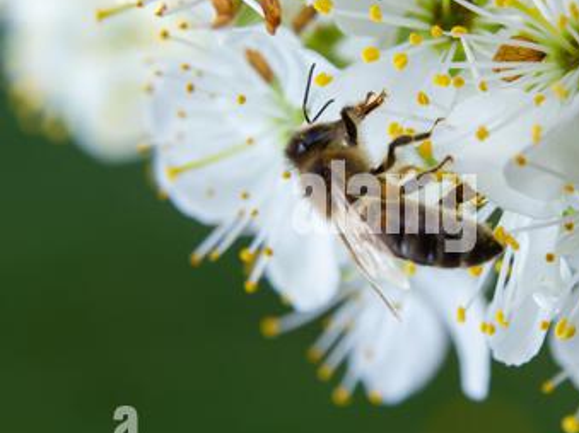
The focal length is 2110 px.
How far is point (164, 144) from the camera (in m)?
0.122
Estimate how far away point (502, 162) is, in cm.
9.6
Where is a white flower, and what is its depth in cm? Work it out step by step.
Pixel: (245, 155)
Opposite edges: (214, 46), (296, 305)
Apparent size = sqrt((296 - 214)^2 + (305 - 46)^2) = 272 px
Physical size: about 1.6 cm
Distance = focal length * physical size / apparent size = 2110 * 1.6 / 272 = 12.4 cm
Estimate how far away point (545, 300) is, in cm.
10.2
